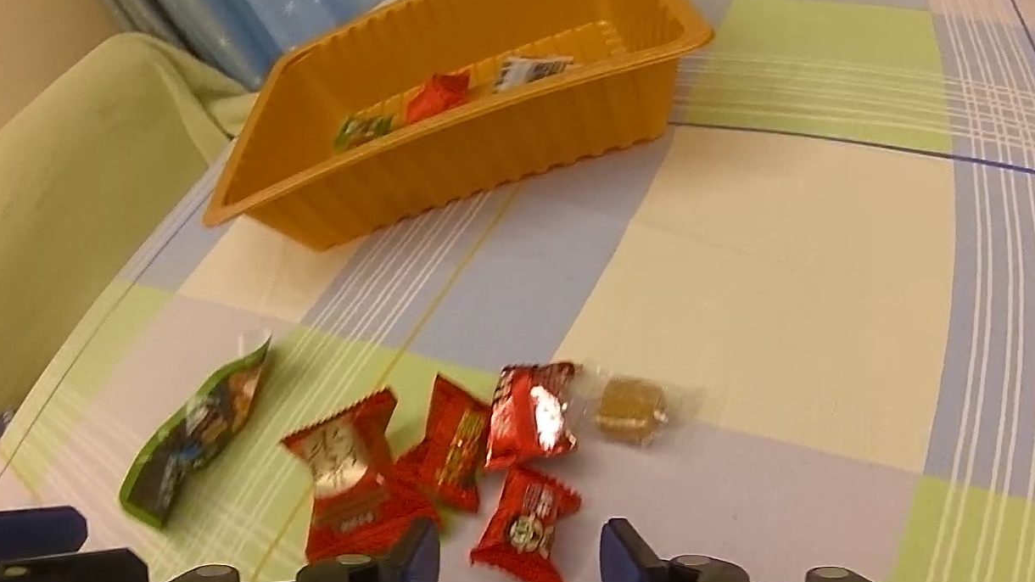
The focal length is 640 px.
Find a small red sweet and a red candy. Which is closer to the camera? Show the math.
Small red sweet: at (441, 466), depth ≈ 22.4 cm
Red candy: at (517, 542), depth ≈ 19.5 cm
Compare the depths: 19.5 < 22.4
Answer: red candy
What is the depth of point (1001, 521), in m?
0.156
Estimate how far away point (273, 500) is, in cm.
26.2
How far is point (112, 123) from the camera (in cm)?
105.1
